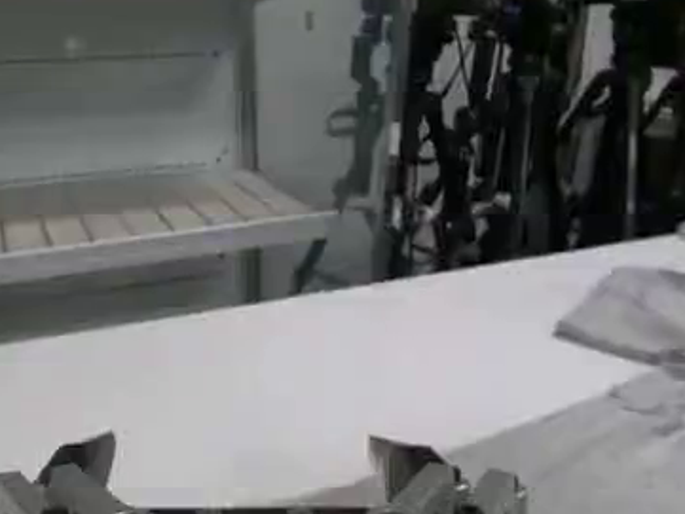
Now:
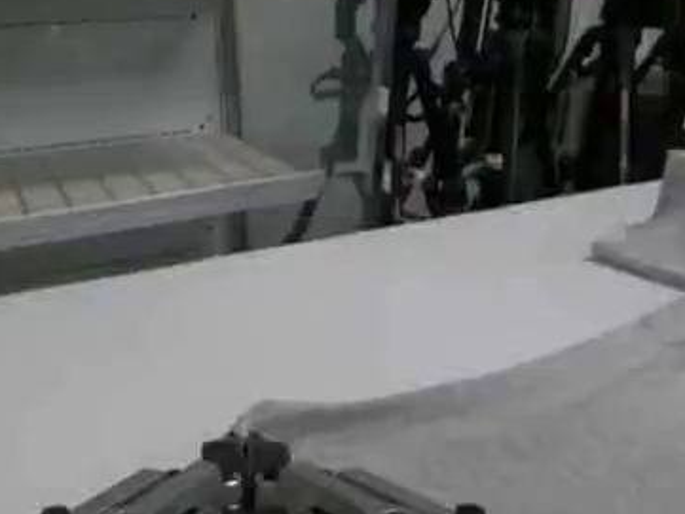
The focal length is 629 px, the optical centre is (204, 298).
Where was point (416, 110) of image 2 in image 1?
[428, 151]
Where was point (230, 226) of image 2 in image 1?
[244, 256]
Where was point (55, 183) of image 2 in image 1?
[78, 215]
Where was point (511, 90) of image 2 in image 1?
[521, 132]
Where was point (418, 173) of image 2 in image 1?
[428, 211]
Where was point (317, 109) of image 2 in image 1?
[332, 144]
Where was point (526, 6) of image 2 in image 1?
[537, 52]
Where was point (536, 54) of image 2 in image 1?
[548, 91]
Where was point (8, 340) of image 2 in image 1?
[37, 385]
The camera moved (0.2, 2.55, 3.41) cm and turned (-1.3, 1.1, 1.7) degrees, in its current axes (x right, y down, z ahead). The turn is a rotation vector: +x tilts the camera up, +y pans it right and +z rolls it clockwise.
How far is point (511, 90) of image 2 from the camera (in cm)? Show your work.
Match in image 1: (521, 132)
Lens distortion: small
Without the rotation = (521, 132) rotated by (1.3, -1.1, -1.7) degrees = (503, 109)
Disparity in y = 109 − 90 = 19 px
Pixels from centre = 109 − 298 = -189 px
Depth = (focal length × move down − pixels from centre × move ahead) ÷ disparity = (629 × 2.55 − (-189) × 3.41) ÷ 19 = (1603.95 − (-644.49)) ÷ 19 = 2248.44 ÷ 19 = 118.3 cm
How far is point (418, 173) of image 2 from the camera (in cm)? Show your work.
Match in image 1: (428, 211)
Lens distortion: small
Without the rotation = (428, 211) rotated by (1.3, -1.1, -1.7) degrees = (412, 191)
Disparity in y = 191 − 173 = 18 px
Pixels from centre = 191 − 298 = -107 px
Depth = (focal length × move down − pixels from centre × move ahead) ÷ disparity = (629 × 2.55 − (-107) × 3.41) ÷ 18 = (1603.95 − (-364.87)) ÷ 18 = 1968.82 ÷ 18 = 109.4 cm
